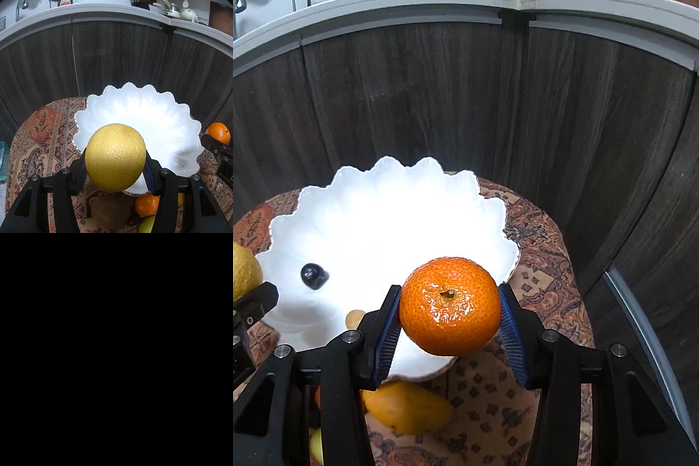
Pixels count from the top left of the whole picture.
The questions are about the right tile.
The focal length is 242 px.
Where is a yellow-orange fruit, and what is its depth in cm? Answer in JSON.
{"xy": [403, 407], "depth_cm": 14.8}
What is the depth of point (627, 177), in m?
0.26
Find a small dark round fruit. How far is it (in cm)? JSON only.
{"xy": [313, 275], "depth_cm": 23.9}
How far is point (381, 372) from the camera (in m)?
0.07
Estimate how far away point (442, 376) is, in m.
0.19
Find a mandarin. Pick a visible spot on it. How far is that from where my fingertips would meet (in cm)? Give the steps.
Where the fingertips would meet: at (451, 293), depth ≈ 12.9 cm
Mandarin: at (451, 305), depth ≈ 9.0 cm
Forward = object depth − fingertip depth = 9.0 − 12.9 = -3.9 cm
Right of the fingertips ≈ -0.1 cm
Down from the fingertips ≈ -0.6 cm
Straight-line distance = √(forward² + right² + down²) = √((-3.9)² + (-0.1)² + (-0.6)²) = 3.9 cm
